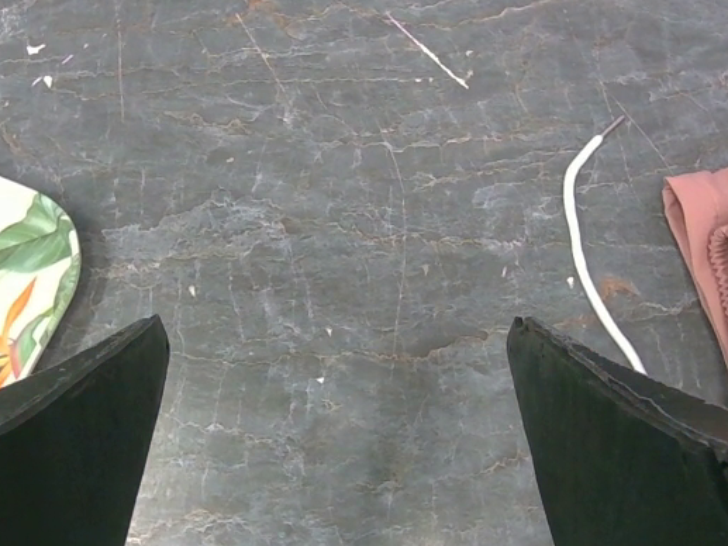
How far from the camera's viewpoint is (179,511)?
10.88 inches

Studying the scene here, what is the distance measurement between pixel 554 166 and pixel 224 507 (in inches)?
9.35

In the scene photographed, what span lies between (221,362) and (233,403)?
21 millimetres

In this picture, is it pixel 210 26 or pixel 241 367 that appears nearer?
pixel 241 367

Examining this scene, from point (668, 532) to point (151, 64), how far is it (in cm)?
34.8

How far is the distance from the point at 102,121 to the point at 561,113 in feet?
0.839

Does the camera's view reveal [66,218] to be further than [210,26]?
No

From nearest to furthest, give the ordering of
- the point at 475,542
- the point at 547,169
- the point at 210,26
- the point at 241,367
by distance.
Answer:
the point at 475,542 → the point at 241,367 → the point at 547,169 → the point at 210,26

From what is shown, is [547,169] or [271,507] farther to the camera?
[547,169]

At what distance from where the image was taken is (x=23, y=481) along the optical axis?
3.22 inches

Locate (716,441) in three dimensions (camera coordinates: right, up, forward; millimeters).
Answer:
(43, -20, 75)

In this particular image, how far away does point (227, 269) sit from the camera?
310mm

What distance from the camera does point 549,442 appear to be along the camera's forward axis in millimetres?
124

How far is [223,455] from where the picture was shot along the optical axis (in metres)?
0.283

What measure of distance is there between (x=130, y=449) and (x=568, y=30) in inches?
13.14

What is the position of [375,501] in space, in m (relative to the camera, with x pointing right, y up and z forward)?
(0.005, -0.104, 0.278)

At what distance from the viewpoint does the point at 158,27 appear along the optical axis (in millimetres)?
353

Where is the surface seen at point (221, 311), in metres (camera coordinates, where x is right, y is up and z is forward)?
(-0.071, -0.019, 0.303)

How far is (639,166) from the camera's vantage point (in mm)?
327

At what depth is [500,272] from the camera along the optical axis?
0.309m

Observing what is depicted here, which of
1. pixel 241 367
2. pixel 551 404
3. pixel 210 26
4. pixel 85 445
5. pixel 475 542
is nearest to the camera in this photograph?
pixel 85 445

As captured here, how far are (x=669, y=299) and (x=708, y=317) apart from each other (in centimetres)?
1.9

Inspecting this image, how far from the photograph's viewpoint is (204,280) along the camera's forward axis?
0.308 m
